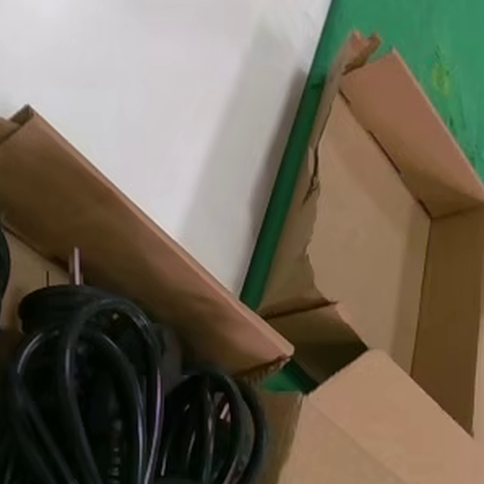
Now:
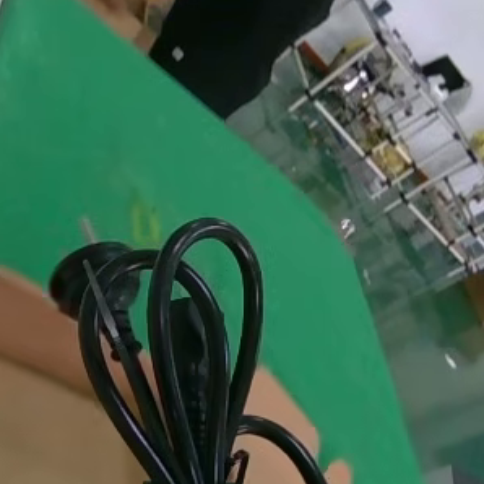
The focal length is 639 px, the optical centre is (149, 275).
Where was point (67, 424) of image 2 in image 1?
[382, 179]
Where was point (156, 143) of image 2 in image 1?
[456, 23]
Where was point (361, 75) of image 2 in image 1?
out of view
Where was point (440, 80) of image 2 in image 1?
out of view
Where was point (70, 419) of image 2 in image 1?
[384, 177]
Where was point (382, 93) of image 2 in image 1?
out of view
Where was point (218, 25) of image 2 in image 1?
out of view
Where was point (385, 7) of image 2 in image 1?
out of view
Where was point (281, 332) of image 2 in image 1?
out of view
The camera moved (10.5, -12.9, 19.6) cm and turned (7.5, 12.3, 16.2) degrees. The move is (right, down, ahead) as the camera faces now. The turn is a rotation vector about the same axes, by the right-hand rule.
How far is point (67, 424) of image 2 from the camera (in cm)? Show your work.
In image 1: (382, 179)
Lens distortion: small
With the camera's turn undone = (382, 179) rotated by (-7.5, -12.3, -16.2) degrees = (213, 227)
Shift in y = 227 - 424 = -197 px
Pixels from centre = 227 - 275 = -48 px
Depth = (focal length * move down - pixels from centre * move ahead) / shift = (639 * (-12.9) - (-48) * 19.6) / (-197) = (-8243.1 - (-940.8)) / (-197) = -7302.3 / (-197) = 37.1 cm
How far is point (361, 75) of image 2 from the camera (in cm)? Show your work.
In image 1: out of view, so can't triangulate
Depth by eye ≈ 473.7 cm
